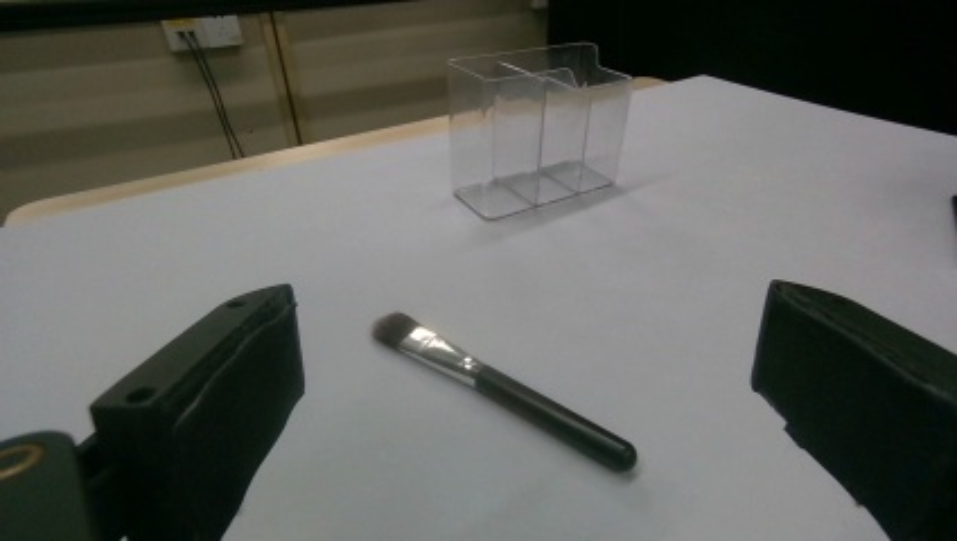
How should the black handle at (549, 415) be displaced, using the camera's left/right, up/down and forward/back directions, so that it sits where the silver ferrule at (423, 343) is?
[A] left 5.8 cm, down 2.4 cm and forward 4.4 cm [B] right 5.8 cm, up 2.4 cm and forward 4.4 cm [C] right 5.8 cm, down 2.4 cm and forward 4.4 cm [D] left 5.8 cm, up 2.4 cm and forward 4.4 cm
D
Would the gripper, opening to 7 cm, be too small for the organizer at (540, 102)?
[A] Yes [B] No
A
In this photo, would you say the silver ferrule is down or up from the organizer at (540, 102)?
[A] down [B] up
A
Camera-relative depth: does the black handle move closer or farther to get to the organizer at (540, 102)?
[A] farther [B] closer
A
